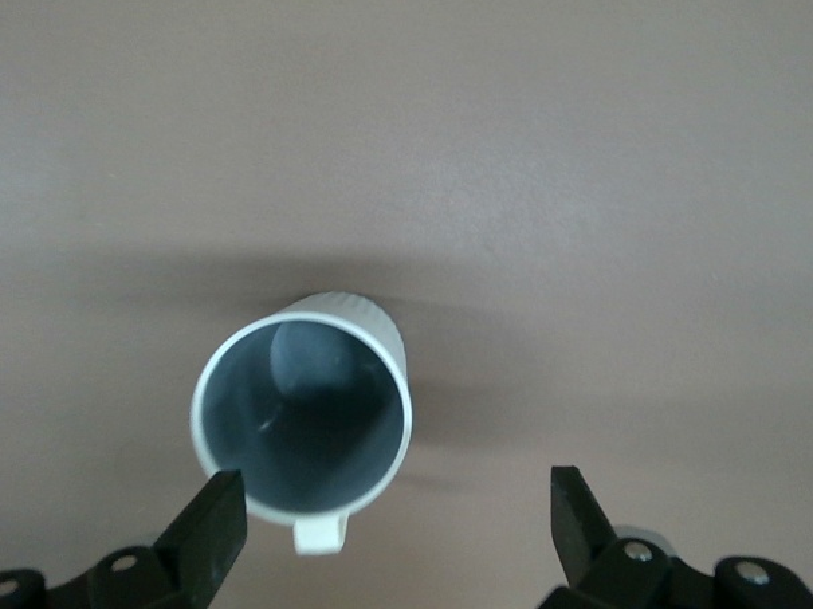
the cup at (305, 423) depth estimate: 10.9 inches
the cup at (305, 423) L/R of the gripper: left
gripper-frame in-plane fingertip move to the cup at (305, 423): left: 2.2 inches; down: 1.0 inches
